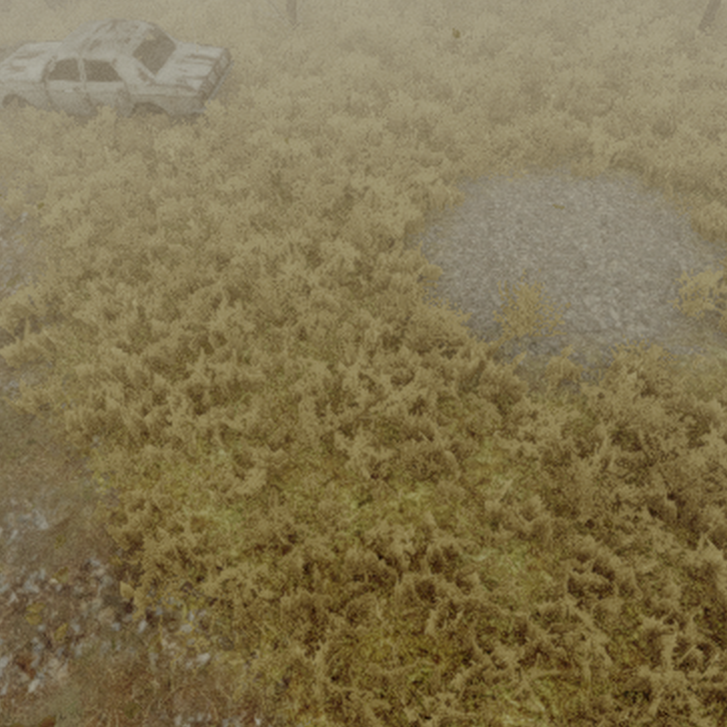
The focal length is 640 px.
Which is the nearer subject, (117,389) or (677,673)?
(677,673)

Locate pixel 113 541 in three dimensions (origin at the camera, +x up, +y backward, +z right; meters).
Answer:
(-1.63, -6.00, -2.35)

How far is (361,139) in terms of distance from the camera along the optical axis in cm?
922

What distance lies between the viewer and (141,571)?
19.2 ft

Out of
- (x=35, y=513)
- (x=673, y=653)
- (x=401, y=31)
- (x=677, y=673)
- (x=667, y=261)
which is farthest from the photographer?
(x=401, y=31)

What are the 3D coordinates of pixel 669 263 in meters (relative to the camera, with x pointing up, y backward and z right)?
(1.25, -8.11, 3.51)

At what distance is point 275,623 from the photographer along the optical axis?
566 centimetres

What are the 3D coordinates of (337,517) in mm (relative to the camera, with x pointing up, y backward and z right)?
(-1339, -6120, -285)

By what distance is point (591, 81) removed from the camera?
381 inches

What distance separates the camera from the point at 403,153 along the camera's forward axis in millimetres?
8732

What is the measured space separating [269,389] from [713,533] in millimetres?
3974

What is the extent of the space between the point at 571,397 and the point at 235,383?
3.45 meters

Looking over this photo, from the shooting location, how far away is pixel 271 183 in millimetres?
8843

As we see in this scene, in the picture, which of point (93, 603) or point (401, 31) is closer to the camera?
point (93, 603)

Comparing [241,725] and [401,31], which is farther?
[401,31]

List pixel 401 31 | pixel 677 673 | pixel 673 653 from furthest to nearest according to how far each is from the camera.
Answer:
pixel 401 31 → pixel 673 653 → pixel 677 673

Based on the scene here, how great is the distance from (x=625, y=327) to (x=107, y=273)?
6126 mm

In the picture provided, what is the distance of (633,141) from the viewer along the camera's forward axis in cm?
924

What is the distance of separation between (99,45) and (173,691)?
9232mm

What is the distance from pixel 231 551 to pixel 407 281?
11.5ft

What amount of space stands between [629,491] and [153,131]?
811 cm

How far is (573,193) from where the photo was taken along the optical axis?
8.91 meters

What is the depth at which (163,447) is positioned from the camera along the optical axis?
6390 millimetres
